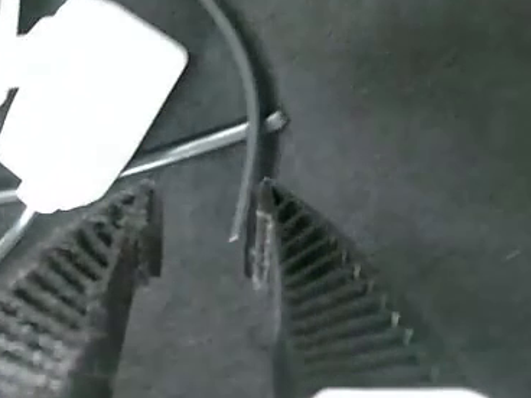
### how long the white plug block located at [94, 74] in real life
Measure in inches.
2.3

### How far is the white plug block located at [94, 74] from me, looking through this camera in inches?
6.2

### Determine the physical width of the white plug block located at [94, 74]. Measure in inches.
1.5

